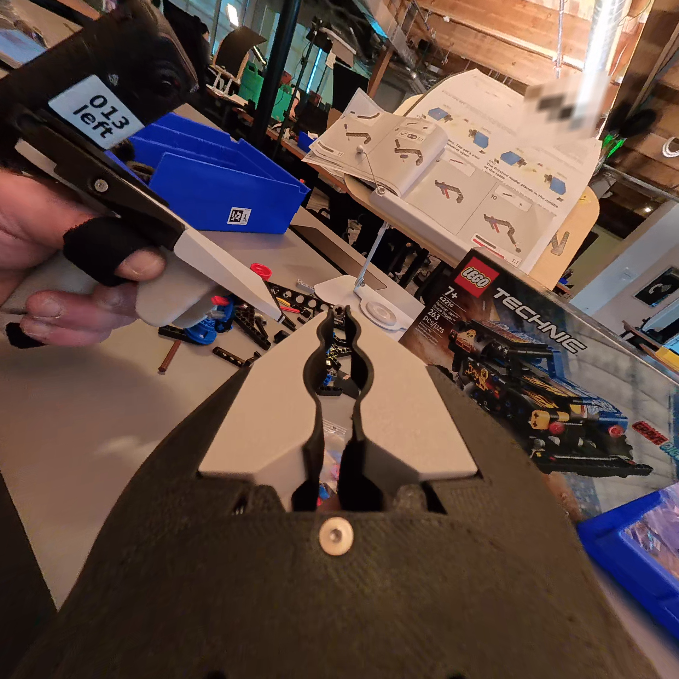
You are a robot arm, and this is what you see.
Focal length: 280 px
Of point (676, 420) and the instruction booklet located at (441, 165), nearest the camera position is point (676, 420).
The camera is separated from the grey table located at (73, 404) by 19.4 cm.
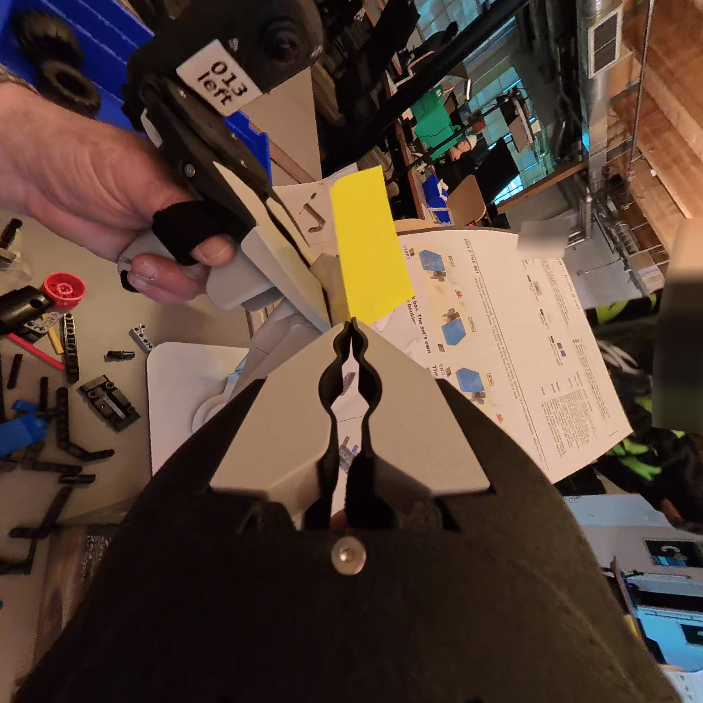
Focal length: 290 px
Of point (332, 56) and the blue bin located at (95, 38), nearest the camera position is the blue bin located at (95, 38).
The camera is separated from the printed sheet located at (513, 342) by 32.1 cm.
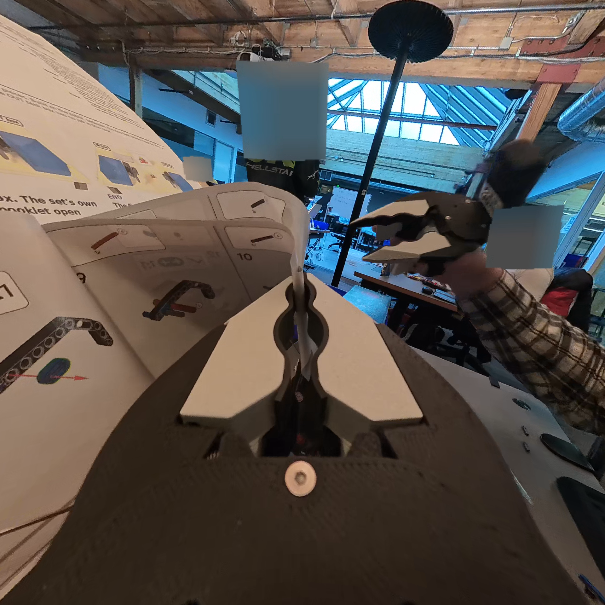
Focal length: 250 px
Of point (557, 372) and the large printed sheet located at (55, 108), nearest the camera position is the large printed sheet located at (55, 108).
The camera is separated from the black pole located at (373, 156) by 145.3 cm.
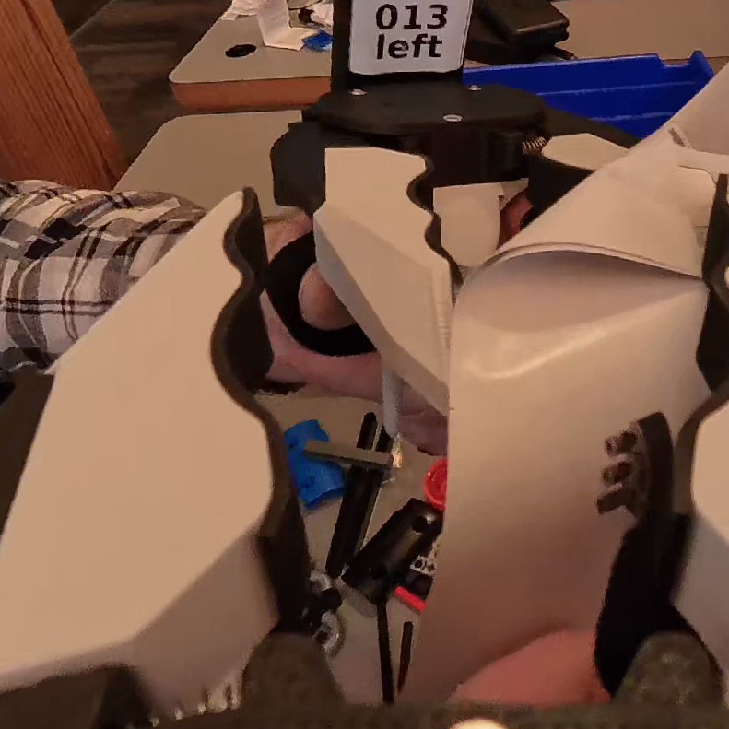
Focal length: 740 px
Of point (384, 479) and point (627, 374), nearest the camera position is point (627, 374).
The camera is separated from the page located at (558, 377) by 11.8 cm.
